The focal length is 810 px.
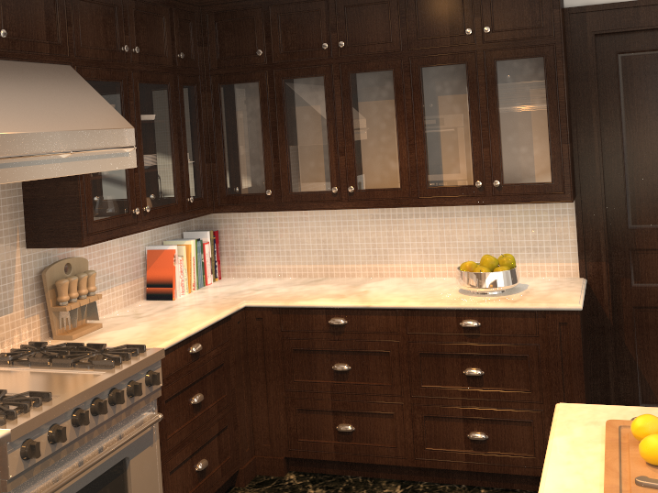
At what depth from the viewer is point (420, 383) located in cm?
408

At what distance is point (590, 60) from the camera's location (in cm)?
412

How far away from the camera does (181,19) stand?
14.1 ft

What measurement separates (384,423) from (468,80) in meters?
1.78

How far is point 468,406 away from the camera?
402cm

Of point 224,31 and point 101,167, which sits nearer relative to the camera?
point 101,167

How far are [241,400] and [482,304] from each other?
134 cm

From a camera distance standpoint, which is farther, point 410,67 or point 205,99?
point 205,99

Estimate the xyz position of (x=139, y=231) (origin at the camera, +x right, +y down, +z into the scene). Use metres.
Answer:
(-0.92, -0.08, 3.95)

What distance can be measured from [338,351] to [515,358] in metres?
0.88

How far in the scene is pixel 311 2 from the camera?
4.26 metres

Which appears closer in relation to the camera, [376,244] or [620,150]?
[620,150]

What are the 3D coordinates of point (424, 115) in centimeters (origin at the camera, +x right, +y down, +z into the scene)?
(50, -68, 416)

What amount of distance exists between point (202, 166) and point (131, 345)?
138 centimetres

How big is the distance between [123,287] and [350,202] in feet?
4.19

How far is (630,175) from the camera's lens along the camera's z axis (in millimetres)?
4249

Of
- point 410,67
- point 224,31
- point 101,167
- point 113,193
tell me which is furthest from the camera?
point 224,31

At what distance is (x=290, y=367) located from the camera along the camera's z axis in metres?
4.30

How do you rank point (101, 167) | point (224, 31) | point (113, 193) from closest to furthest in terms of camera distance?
point (101, 167), point (113, 193), point (224, 31)

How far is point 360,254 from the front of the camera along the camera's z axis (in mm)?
4719

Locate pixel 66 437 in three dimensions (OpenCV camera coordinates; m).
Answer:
(-0.88, 0.63, 2.84)

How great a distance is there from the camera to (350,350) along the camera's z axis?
13.7 ft

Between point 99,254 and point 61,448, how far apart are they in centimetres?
143
